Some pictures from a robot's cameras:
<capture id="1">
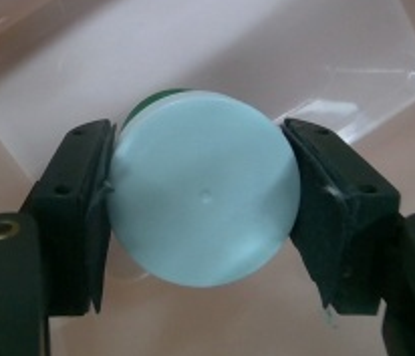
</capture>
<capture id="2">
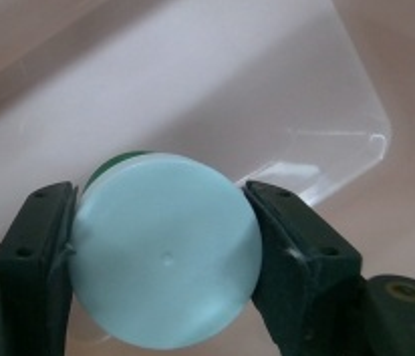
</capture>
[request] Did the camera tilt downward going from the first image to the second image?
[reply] no
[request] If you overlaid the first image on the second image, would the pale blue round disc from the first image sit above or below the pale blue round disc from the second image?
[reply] above
